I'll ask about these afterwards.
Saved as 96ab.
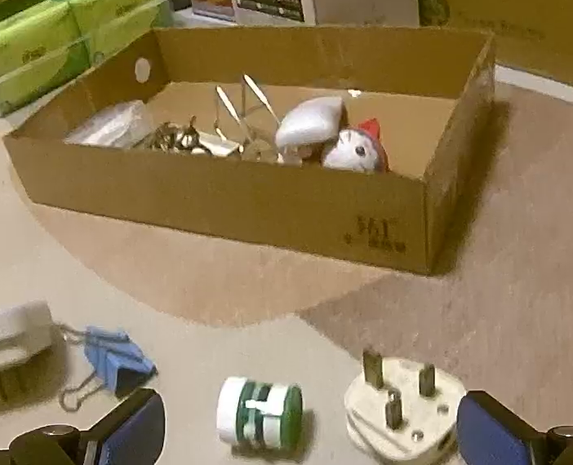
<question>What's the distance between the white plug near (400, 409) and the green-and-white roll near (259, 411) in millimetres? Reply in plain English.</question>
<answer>I'd say 62 mm.</answer>
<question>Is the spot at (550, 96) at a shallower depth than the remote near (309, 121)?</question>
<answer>nope</answer>
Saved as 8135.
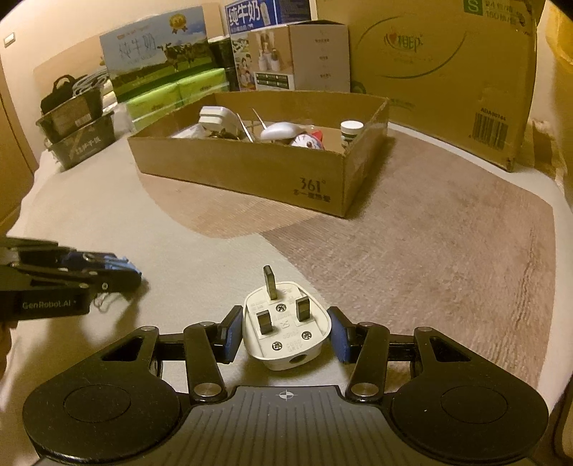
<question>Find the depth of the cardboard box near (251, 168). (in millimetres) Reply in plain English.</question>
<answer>I'd say 260 mm.</answer>
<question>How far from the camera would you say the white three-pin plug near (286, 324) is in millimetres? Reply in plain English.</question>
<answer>128 mm or so.</answer>
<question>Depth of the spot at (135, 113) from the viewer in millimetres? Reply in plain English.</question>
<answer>About 493 mm from the camera.</answer>
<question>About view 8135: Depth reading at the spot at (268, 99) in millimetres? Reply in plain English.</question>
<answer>It's roughly 417 mm from the lens.</answer>
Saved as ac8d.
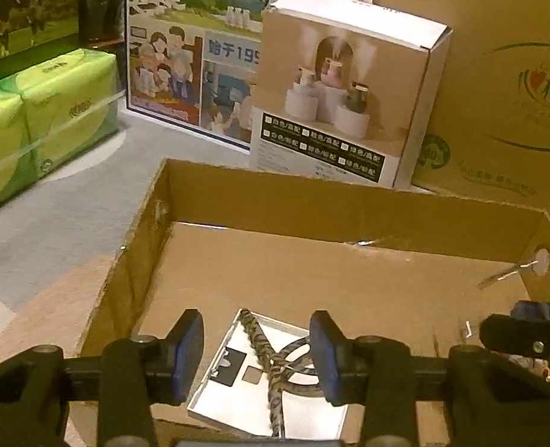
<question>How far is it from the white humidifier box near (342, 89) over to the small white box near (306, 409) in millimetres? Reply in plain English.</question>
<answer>About 228 mm, straight-line.</answer>
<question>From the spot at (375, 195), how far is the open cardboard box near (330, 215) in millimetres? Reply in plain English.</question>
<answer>Approximately 41 mm.</answer>
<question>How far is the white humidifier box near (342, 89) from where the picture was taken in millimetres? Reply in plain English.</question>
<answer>The camera is 324 mm from the white humidifier box near (342, 89).</answer>
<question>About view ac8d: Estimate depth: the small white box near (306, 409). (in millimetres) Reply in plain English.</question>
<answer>Close to 257 mm.</answer>
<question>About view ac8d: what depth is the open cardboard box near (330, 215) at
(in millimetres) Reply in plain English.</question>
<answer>366 mm from the camera.</answer>
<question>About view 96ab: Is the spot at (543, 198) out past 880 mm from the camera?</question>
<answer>nope</answer>
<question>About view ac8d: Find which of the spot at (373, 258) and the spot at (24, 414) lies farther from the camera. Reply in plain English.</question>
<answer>The spot at (373, 258) is deeper.</answer>
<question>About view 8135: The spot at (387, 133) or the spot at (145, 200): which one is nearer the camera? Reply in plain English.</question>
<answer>the spot at (145, 200)</answer>
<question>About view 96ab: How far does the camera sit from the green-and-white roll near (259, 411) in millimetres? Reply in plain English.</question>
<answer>Around 259 mm.</answer>
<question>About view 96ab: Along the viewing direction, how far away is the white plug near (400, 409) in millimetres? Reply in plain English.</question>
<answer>Approximately 253 mm.</answer>
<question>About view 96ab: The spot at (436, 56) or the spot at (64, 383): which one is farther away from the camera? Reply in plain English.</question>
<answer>The spot at (436, 56), by depth.</answer>
